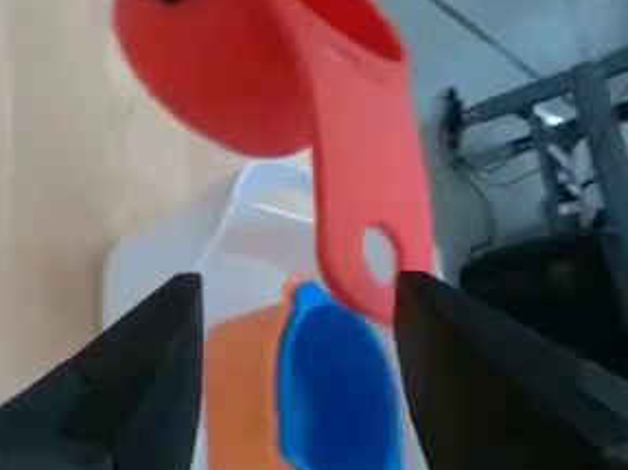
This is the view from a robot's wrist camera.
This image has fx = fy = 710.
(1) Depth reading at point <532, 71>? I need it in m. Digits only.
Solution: 3.725
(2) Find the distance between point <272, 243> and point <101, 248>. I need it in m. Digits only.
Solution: 0.087
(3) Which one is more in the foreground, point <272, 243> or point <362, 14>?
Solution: point <362, 14>
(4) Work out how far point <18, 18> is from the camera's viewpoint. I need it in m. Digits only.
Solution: 0.270
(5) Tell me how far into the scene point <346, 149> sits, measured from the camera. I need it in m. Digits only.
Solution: 0.136
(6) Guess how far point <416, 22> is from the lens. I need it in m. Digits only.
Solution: 2.750
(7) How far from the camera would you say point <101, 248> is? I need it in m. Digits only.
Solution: 0.281
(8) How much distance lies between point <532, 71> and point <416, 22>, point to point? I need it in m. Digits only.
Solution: 1.209
